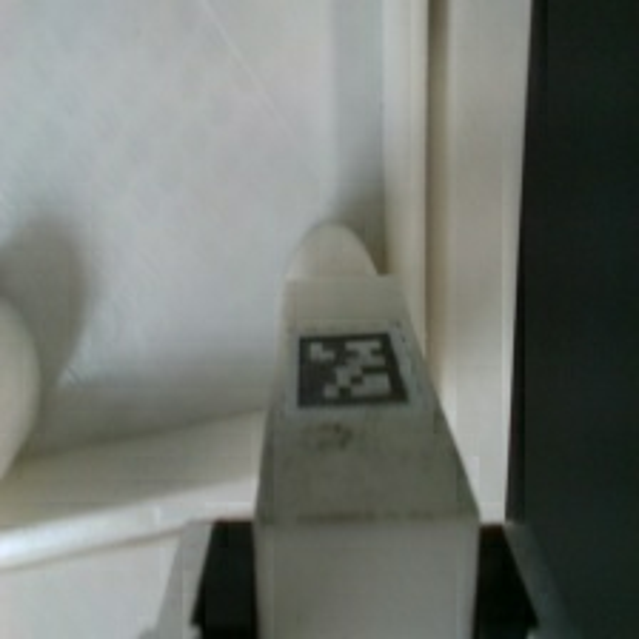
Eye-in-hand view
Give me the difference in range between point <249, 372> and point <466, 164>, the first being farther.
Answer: 3.4cm
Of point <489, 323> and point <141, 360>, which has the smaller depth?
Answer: point <489, 323>
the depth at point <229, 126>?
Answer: 14.0cm
